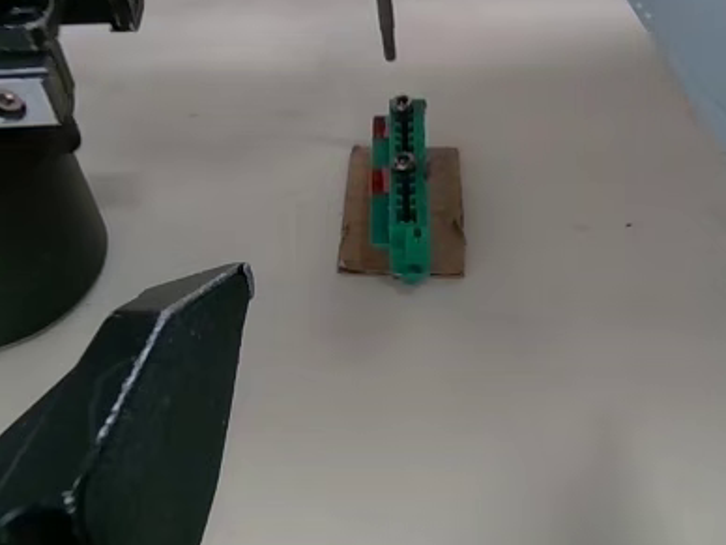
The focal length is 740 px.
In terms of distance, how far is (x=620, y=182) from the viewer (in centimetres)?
16.9

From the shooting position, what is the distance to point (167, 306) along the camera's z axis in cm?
8.1

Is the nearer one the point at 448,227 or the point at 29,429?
the point at 29,429

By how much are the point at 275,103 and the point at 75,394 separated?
13.3cm

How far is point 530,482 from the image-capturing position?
12.5 cm

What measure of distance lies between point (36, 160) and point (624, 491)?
0.113 m

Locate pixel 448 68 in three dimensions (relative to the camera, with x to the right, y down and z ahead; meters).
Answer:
(0.023, -0.056, 0.199)

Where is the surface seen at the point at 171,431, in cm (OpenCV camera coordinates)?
(-1.9, 1.6, 7.7)

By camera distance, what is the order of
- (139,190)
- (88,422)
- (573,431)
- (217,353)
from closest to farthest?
(88,422), (217,353), (573,431), (139,190)

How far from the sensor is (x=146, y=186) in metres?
0.174

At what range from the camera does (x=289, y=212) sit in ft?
0.550

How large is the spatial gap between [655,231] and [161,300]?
4.53 inches

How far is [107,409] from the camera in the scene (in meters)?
0.067

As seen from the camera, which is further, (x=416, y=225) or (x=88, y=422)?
(x=416, y=225)

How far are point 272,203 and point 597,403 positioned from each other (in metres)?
0.083

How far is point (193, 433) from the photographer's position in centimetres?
8.3

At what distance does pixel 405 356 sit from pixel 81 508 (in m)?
0.087

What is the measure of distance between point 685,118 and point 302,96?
10.0 centimetres

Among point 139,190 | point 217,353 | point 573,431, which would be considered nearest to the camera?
point 217,353

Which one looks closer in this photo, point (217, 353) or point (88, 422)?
point (88, 422)

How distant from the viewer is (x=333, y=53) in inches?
8.03

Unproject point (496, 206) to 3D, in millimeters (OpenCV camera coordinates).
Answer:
(31, -15, 166)

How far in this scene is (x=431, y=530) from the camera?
4.76 inches
